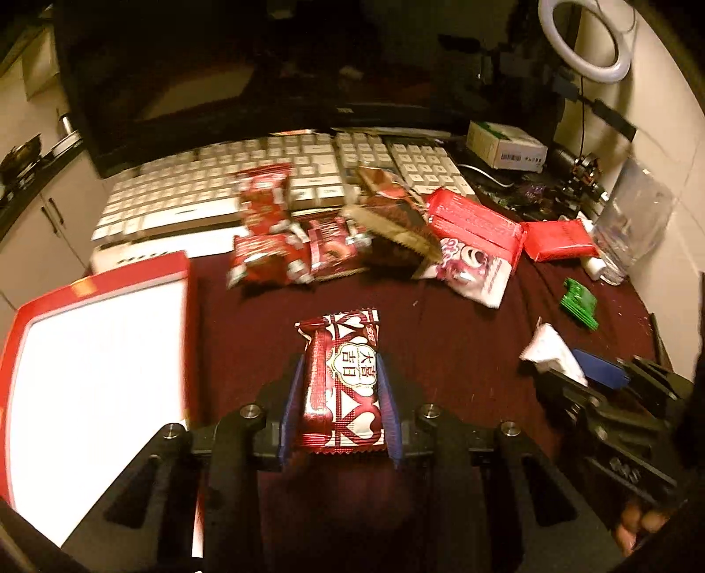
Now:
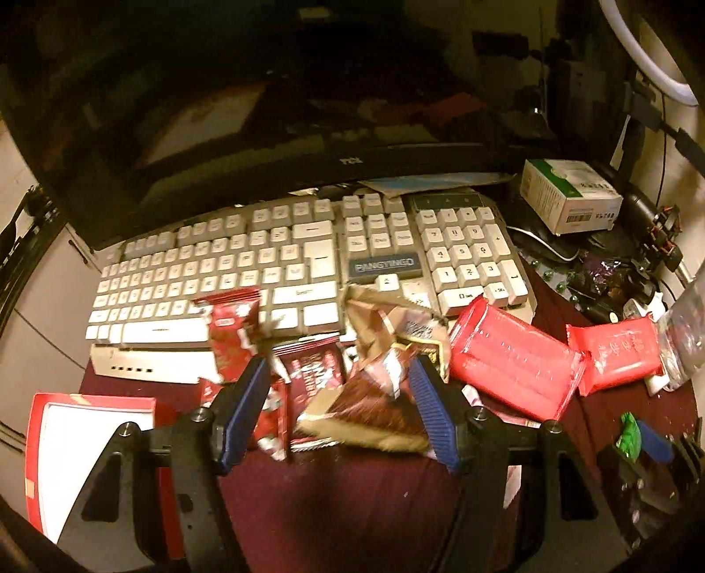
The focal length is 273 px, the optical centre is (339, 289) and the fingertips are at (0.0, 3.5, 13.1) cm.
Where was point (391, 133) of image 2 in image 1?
[365, 97]
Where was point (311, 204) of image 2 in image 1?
[314, 136]
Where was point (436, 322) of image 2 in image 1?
[415, 193]
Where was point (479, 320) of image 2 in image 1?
[442, 198]
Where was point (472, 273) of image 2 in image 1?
[433, 178]
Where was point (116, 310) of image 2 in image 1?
[133, 209]
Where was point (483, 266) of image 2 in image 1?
[441, 177]
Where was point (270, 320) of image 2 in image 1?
[291, 196]
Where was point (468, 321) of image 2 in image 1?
[434, 200]
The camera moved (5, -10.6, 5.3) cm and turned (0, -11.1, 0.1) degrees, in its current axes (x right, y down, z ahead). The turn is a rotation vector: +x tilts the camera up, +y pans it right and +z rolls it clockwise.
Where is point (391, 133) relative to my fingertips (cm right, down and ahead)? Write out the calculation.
Same point in image 1: (365, 97)
Lens distortion: too large to triangulate
Estimated depth ≈ 20.2 cm
Right of the camera ≈ 4.4 cm
Down from the camera ≈ -13.3 cm
From the fingertips = (right, down, depth) - fingertips = (4.4, -13.3, 20.2) - (0.0, 3.5, 13.1) = (4.4, -16.8, 7.1) cm
Between the fingers? no
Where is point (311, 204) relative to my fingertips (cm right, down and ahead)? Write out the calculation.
Same point in image 1: (314, 136)
Lens distortion: too large to triangulate
Estimated depth ≈ 23.5 cm
Right of the camera ≈ -2.5 cm
Down from the camera ≈ -7.6 cm
From the fingertips = (right, down, depth) - fingertips = (-2.5, -7.6, 23.5) - (0.0, 3.5, 13.1) = (-2.5, -11.1, 10.4) cm
Between the fingers? no
